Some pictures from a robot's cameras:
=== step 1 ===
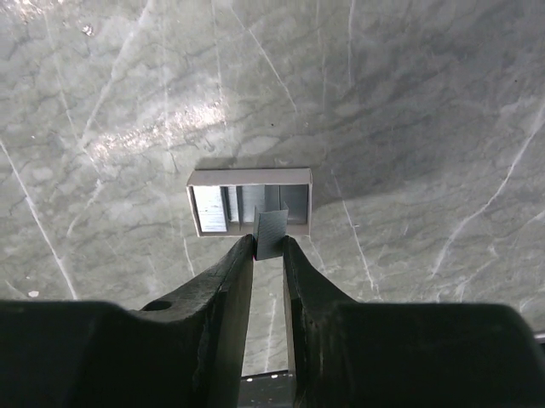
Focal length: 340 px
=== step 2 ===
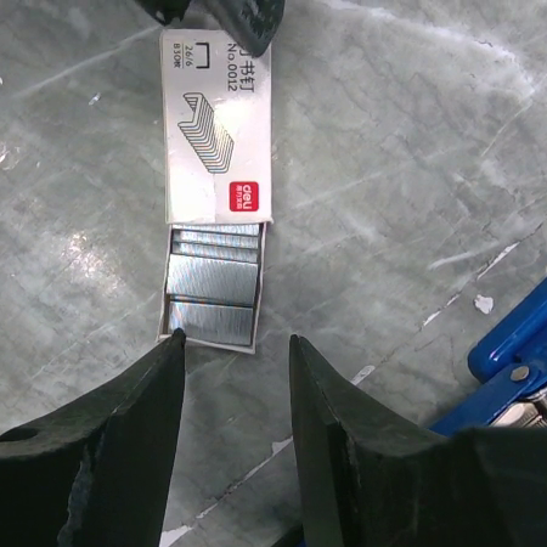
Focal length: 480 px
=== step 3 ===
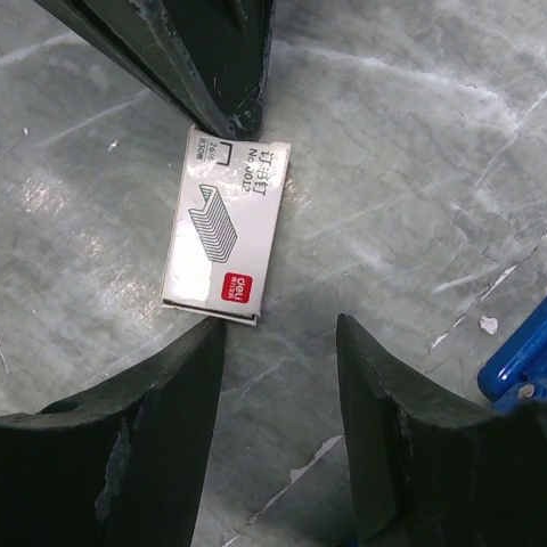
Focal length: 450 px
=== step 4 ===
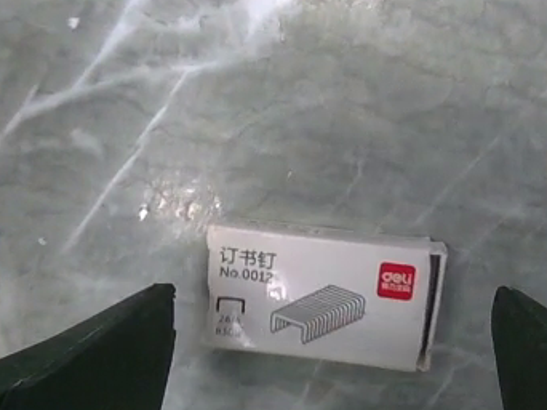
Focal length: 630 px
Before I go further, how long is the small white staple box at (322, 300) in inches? 2.2 inches
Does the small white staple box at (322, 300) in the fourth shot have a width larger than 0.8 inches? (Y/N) Y
